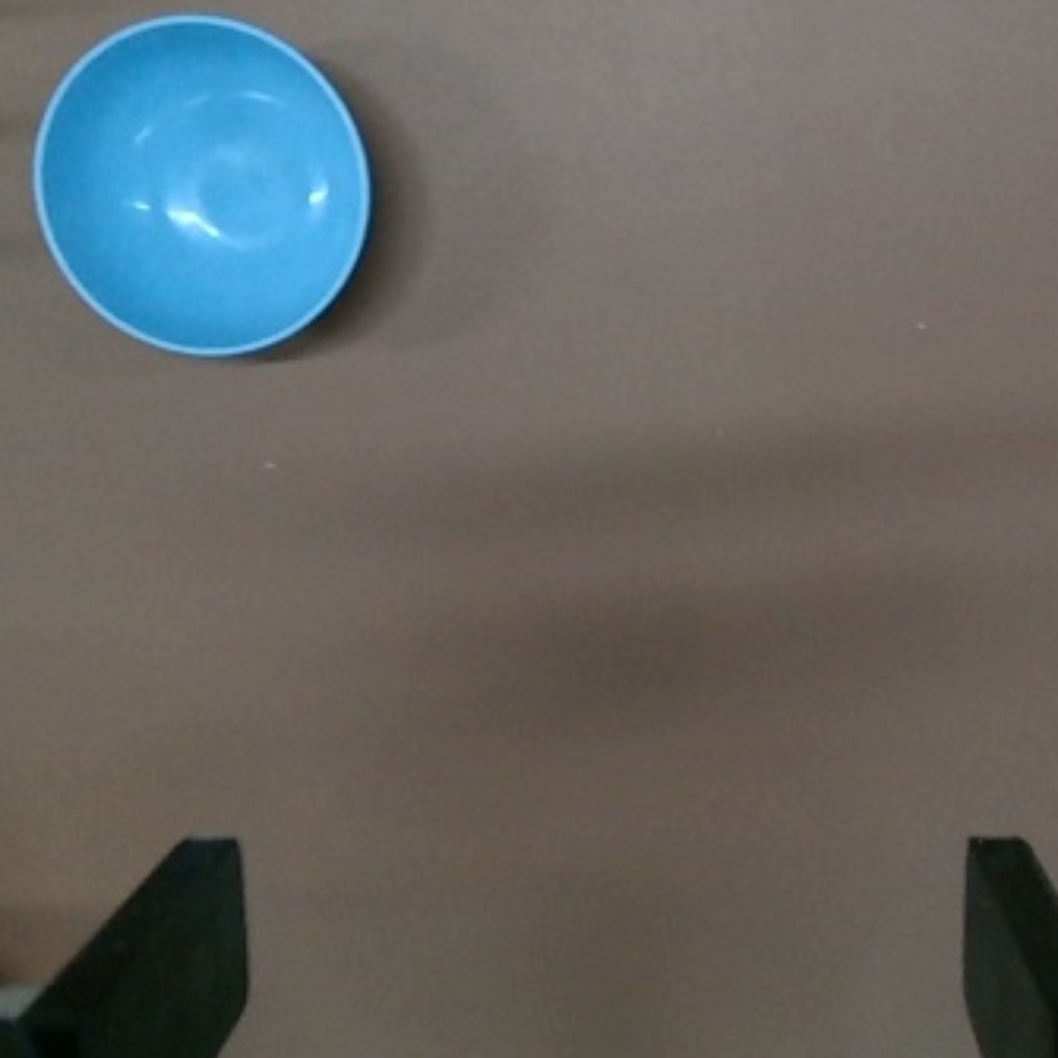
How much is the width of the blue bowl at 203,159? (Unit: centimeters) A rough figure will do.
around 13 cm
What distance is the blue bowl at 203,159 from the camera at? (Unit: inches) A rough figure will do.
around 21 in
